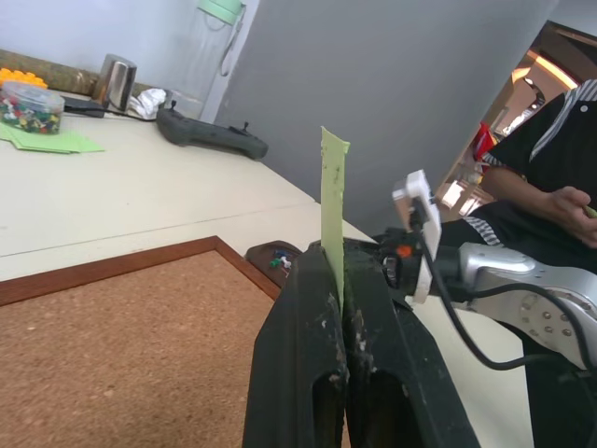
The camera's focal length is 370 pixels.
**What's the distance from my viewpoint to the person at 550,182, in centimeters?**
86.5 cm or so.

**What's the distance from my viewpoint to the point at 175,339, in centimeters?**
23.7 cm or so.

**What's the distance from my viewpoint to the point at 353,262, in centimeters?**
7.8 cm or so.

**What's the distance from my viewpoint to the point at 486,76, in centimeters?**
94.9 cm or so.

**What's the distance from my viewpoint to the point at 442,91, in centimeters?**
90.1 cm or so.

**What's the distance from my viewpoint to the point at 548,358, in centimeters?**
29.5 cm or so.

